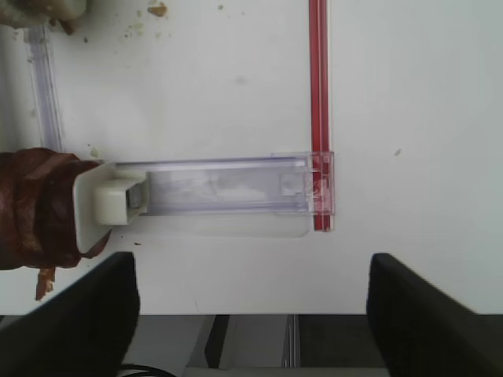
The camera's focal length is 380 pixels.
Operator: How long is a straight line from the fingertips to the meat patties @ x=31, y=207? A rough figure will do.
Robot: Estimated at 12 cm.
